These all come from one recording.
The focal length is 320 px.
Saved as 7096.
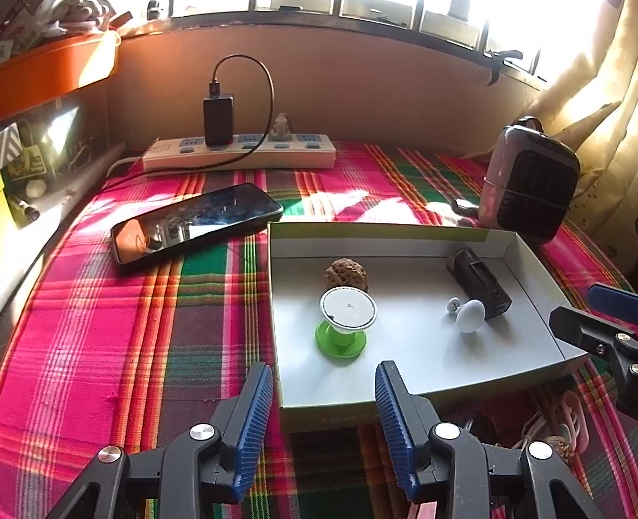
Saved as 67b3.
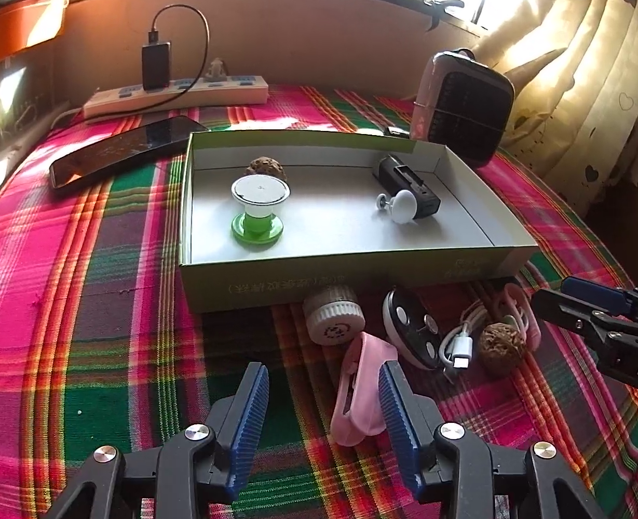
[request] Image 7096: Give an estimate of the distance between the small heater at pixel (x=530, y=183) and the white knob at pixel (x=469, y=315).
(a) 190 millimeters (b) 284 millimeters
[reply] a
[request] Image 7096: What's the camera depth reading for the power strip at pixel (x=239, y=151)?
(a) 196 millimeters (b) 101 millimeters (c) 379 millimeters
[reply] c
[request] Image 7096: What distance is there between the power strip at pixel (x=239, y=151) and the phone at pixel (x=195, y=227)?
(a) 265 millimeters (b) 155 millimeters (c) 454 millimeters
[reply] b
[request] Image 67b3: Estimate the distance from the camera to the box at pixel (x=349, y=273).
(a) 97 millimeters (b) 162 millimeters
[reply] b
